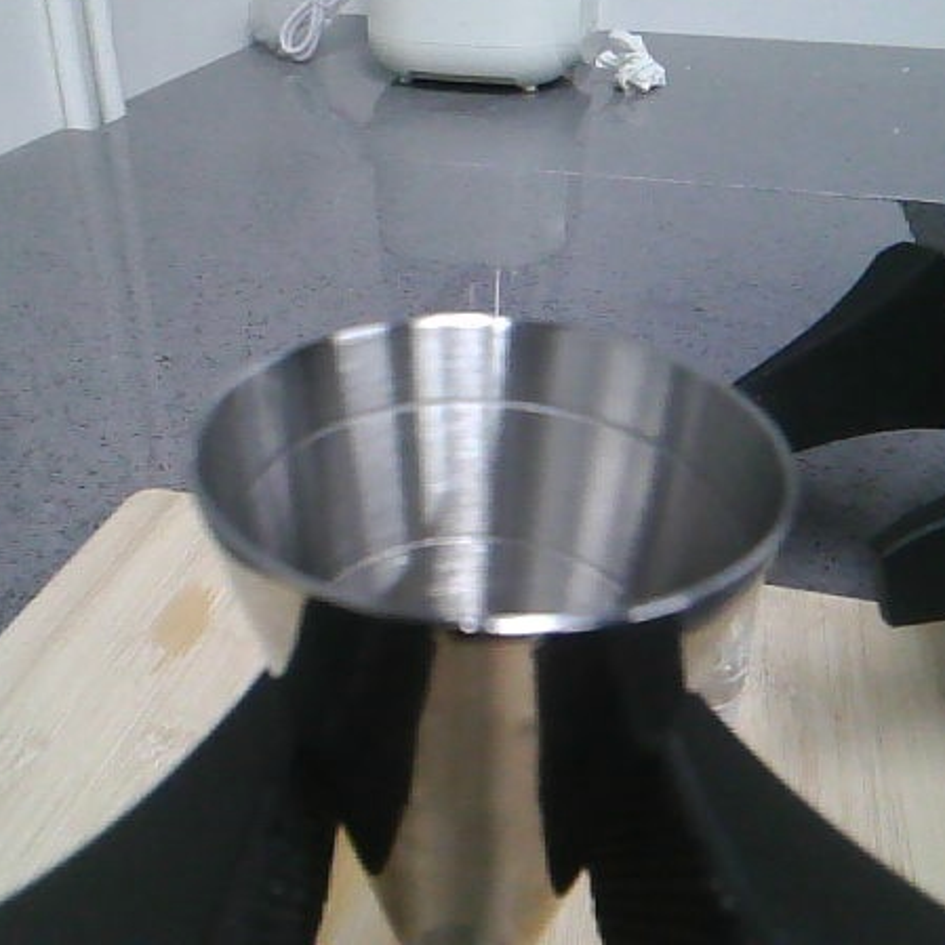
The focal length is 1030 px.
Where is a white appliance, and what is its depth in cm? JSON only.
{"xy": [464, 7], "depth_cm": 90.9}
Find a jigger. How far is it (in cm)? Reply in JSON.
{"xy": [459, 508], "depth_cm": 10.6}
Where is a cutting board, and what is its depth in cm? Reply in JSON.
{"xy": [899, 729], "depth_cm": 26.7}
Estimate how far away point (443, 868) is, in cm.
8.6
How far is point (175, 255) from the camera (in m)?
0.59
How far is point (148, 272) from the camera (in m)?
0.57
